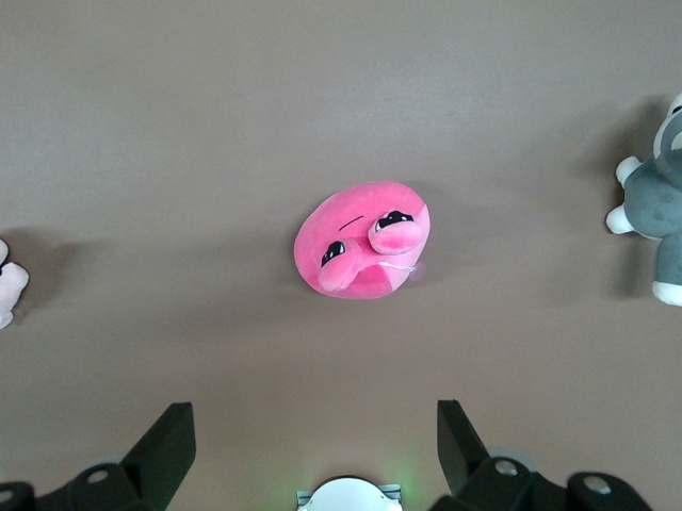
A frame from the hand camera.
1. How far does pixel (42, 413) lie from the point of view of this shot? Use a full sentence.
Looking through the camera, pixel (42, 413) is about 0.703 meters away.
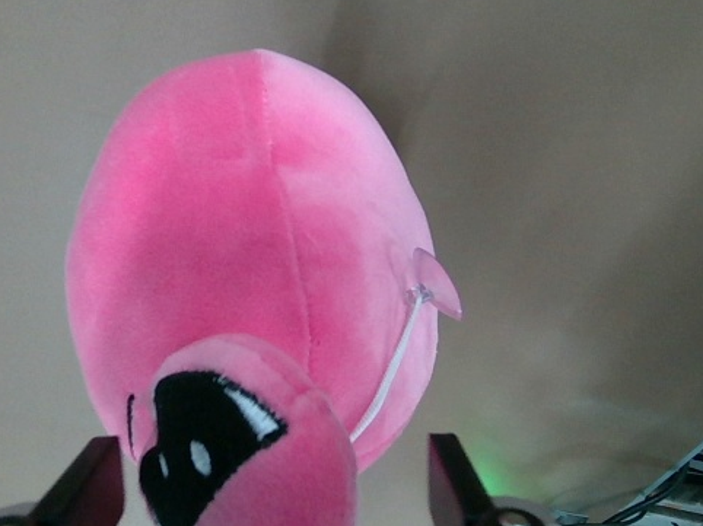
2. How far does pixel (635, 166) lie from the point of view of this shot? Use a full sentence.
Looking through the camera, pixel (635, 166) is about 0.556 meters away.
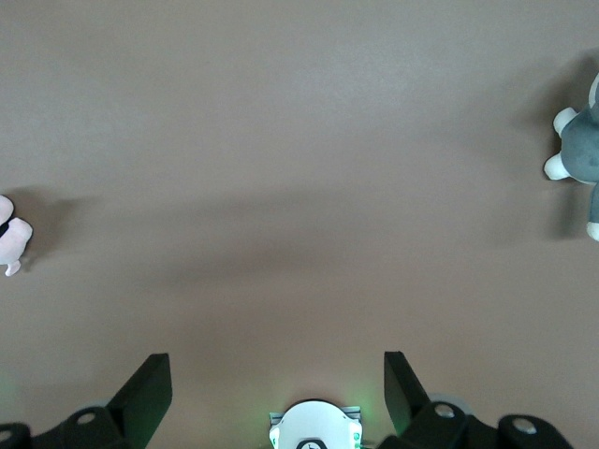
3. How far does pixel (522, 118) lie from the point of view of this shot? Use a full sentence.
Looking through the camera, pixel (522, 118) is about 0.570 meters away.
